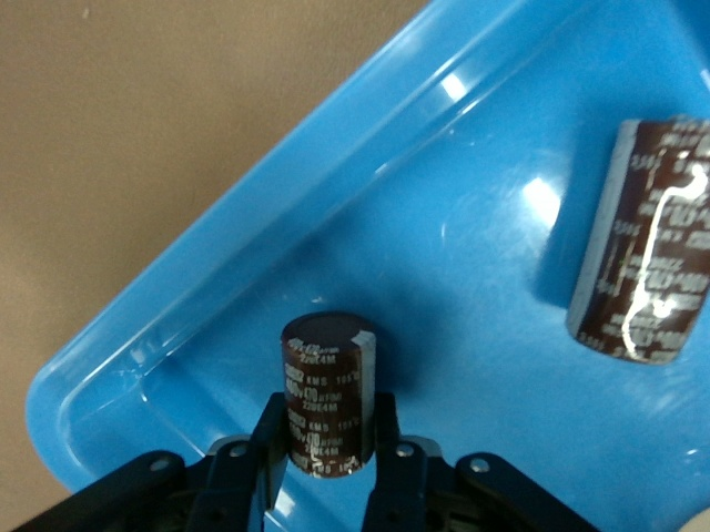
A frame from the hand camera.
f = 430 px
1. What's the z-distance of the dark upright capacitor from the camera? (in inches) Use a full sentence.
Seen from the camera, the dark upright capacitor lies at a depth of 5 inches.
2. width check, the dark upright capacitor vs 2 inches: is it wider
No.
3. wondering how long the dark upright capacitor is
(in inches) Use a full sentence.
Lengthwise, the dark upright capacitor comes in at around 2 inches.
